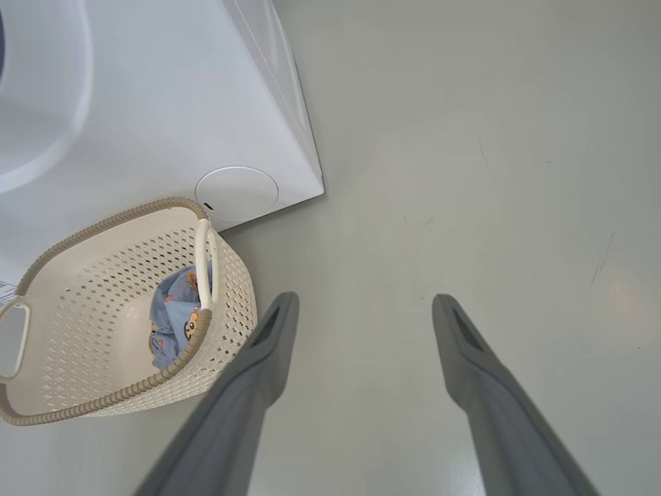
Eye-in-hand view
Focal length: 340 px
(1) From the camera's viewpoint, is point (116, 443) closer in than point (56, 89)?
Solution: No
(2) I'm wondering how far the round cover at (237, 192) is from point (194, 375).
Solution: Roughly 23 cm
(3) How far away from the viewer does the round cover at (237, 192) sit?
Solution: Roughly 46 cm
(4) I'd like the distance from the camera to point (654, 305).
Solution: Roughly 33 cm
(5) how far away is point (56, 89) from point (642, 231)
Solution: Roughly 61 cm
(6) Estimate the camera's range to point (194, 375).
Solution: Roughly 34 cm
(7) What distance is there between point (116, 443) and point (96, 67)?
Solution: Roughly 45 cm
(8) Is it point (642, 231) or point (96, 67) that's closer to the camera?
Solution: Point (96, 67)
